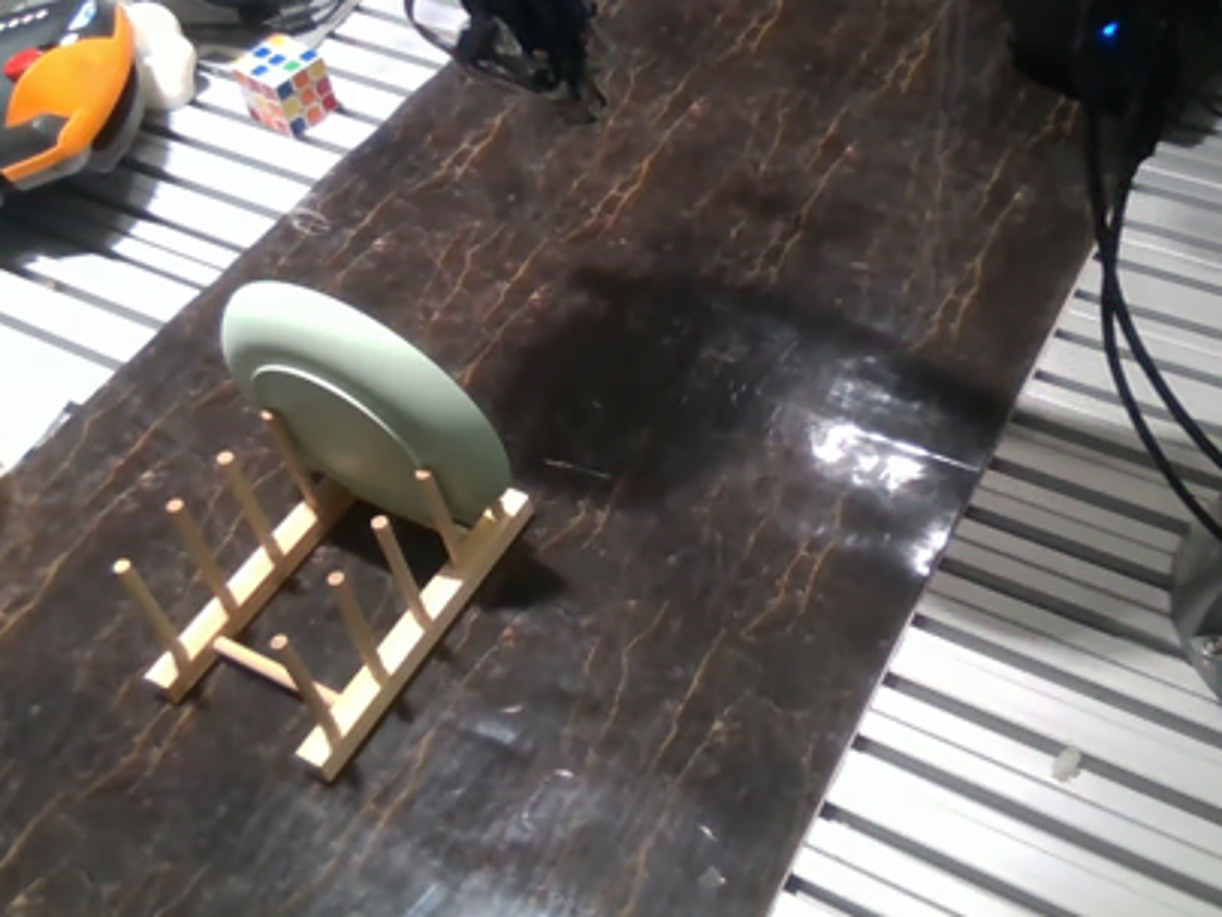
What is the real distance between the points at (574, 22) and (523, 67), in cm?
5.9
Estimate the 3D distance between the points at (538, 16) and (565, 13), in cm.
2.9
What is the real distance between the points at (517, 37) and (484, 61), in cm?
5.0
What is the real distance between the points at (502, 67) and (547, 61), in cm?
4.6
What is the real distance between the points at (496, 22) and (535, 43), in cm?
2.7
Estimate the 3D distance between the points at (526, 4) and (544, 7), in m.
0.01
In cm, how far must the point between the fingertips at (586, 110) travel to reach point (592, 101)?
0.7
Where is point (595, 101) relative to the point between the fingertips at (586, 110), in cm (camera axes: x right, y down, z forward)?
0.6, -0.5, -0.2
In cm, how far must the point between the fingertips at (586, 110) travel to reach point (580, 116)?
1.8
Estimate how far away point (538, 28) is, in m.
0.77
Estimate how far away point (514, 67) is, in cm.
75.5
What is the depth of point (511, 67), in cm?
75.3
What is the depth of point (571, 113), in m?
0.82
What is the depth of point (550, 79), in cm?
78.4
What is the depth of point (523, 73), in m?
0.76
